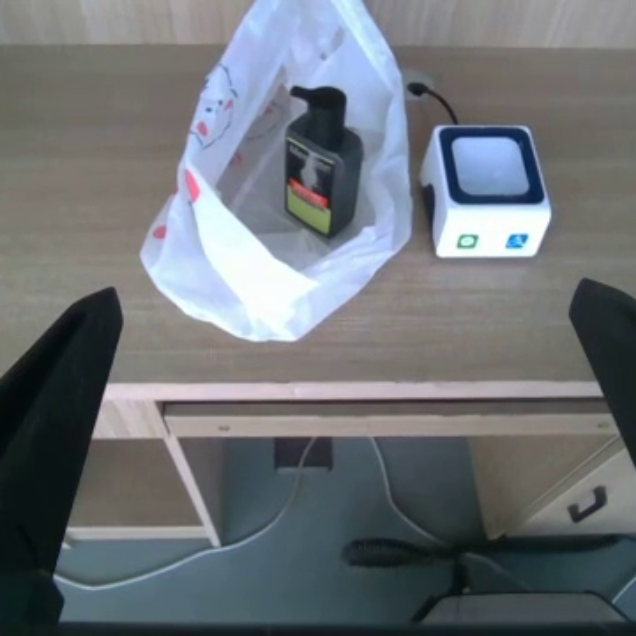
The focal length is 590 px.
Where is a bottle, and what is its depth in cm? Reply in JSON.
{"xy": [322, 143], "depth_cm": 44.5}
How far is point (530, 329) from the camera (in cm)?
47.1
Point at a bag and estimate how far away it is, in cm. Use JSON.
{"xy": [257, 276], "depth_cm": 40.4}
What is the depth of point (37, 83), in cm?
63.5
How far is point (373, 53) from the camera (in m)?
0.54
